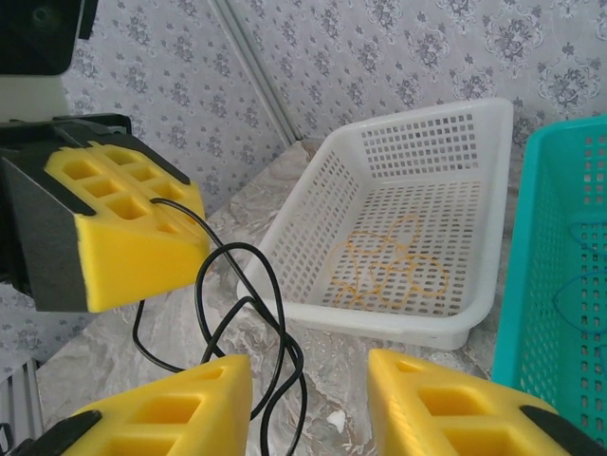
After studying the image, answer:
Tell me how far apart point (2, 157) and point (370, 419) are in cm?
35.5

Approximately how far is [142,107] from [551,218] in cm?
69.8

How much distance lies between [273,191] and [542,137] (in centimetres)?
49.3

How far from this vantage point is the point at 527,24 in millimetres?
418

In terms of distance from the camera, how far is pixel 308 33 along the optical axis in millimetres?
666

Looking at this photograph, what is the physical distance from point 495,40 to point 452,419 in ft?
1.703

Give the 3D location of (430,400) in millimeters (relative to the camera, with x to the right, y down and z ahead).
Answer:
(24, 33, 71)

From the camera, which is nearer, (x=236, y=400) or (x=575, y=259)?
(x=236, y=400)

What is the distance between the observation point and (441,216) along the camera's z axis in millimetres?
502

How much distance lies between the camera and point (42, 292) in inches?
5.09

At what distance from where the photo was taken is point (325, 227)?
1.744 feet

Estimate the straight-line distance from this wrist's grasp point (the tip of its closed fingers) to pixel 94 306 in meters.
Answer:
0.075

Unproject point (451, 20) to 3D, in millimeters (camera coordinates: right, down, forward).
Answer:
(190, -268, 474)

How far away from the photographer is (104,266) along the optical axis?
0.114 m

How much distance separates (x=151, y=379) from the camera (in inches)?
20.50

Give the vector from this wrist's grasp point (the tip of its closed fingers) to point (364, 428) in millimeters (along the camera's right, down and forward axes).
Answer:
(56, 156, 259)

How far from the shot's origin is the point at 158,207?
127mm

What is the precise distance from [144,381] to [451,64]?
0.623 meters

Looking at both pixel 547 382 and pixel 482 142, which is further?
pixel 482 142

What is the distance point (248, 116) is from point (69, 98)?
1.173 ft

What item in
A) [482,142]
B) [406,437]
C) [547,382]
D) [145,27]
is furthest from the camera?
[145,27]

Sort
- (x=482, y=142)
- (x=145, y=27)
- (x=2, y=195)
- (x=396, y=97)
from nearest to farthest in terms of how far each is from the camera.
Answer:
(x=2, y=195)
(x=482, y=142)
(x=396, y=97)
(x=145, y=27)

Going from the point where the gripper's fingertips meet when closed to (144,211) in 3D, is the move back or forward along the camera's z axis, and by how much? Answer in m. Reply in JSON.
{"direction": "forward", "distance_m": 0.031}

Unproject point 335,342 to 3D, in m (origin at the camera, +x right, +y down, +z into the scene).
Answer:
(0.036, 0.135, 0.437)

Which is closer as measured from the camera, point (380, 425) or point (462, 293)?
point (380, 425)

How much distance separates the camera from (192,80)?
0.761 metres

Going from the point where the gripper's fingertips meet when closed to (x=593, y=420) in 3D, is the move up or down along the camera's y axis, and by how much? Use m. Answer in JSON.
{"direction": "down", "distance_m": 0.112}
